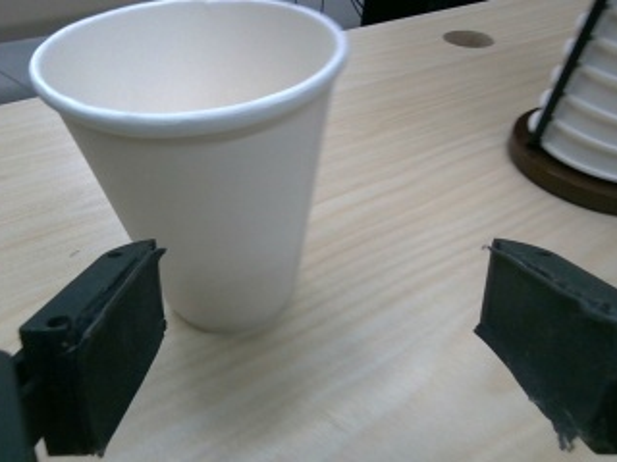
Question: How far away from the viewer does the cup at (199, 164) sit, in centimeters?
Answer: 10.6 centimeters from the camera.

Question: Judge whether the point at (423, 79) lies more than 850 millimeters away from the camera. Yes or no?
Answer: no

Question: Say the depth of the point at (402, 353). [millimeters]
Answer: Depth: 168 millimeters.

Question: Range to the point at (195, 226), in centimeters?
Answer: Estimated at 12.4 centimeters.

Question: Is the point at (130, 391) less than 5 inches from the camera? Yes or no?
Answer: yes

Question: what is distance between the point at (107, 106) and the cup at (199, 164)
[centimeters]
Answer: About 6.4 centimeters.

